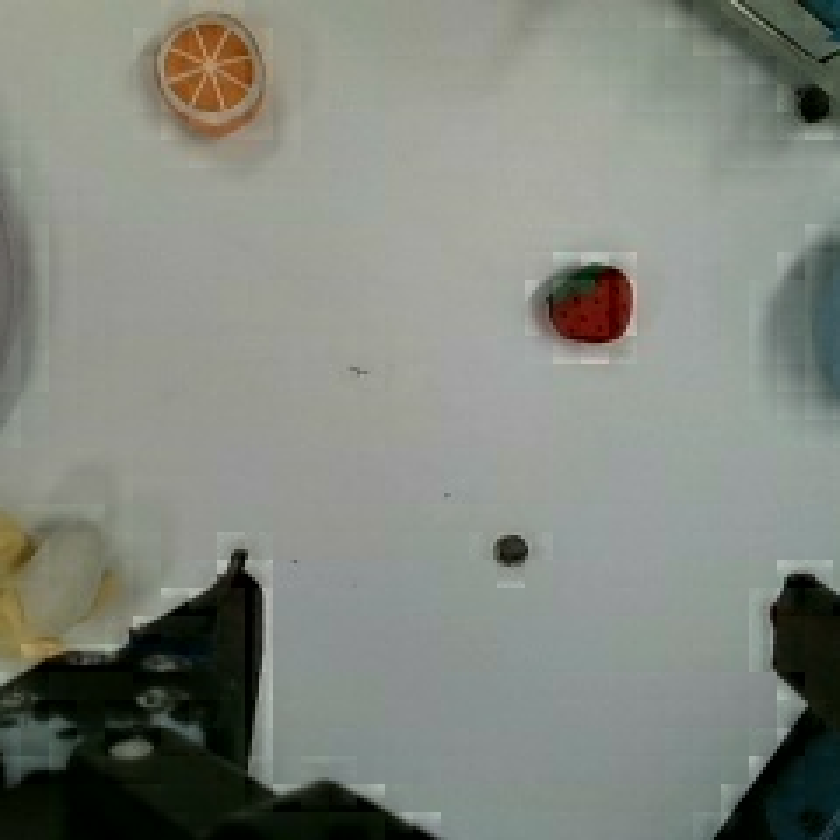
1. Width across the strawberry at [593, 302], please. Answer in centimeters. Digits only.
3.8
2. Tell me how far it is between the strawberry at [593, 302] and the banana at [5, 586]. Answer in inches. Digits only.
11.9
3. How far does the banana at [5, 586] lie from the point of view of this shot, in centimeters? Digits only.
49.5
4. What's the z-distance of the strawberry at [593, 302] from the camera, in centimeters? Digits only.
50.8
